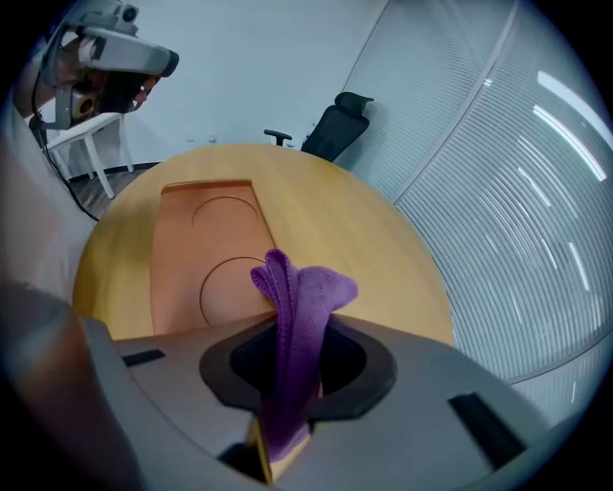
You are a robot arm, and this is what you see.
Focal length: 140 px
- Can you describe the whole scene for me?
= A gripper is holding a purple cloth over a light wooden table with a flat brown piece lying on it. Behind the table are a black office chair, a pale wall and a ribbed, shiny partition. Another device with a cable is at the upper left.
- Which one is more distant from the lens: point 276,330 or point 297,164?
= point 297,164
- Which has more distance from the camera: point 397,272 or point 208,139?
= point 208,139
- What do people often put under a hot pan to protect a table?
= A trivet
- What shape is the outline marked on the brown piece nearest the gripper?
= It is round, like a circle.
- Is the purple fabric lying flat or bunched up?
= It is bunched up and folded over.
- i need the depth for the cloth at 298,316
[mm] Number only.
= 78
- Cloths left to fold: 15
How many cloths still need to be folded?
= 15 cloths
